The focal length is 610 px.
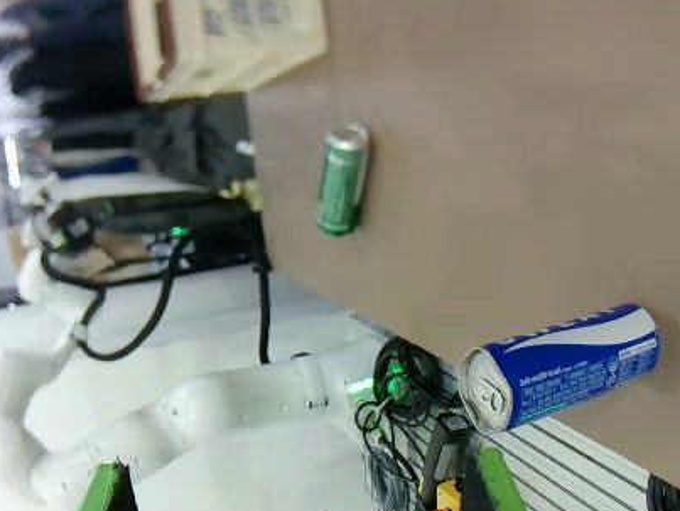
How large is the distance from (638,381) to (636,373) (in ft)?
0.096

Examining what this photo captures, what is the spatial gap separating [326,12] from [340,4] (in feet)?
0.108

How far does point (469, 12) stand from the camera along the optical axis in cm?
48.1

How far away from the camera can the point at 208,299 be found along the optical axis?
1902mm

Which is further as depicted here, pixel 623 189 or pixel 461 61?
pixel 461 61

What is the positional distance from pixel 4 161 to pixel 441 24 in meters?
2.592

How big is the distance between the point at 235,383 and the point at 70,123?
3.533 feet

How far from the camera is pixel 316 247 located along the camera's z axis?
916mm

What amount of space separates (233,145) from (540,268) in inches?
46.44

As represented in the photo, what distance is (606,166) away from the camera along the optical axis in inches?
14.98

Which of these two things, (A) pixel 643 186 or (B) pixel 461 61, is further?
(B) pixel 461 61

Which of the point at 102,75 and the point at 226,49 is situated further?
the point at 102,75

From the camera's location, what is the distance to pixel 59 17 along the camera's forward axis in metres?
1.439

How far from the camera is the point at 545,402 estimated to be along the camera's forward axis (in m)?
0.320

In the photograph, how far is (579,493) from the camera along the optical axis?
61.6cm

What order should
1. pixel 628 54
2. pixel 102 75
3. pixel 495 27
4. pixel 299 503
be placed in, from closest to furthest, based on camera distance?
1. pixel 628 54
2. pixel 495 27
3. pixel 102 75
4. pixel 299 503

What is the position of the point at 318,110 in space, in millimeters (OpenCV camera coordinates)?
(-28, -197, 819)

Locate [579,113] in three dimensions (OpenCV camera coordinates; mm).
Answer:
(165, -97, 395)

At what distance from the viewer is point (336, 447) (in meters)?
1.940

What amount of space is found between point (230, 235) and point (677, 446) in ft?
4.851

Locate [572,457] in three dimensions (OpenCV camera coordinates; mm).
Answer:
(261, 220, 624)

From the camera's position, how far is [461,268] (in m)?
0.565

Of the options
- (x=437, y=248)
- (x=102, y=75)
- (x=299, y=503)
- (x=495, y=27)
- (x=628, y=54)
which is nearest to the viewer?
(x=628, y=54)
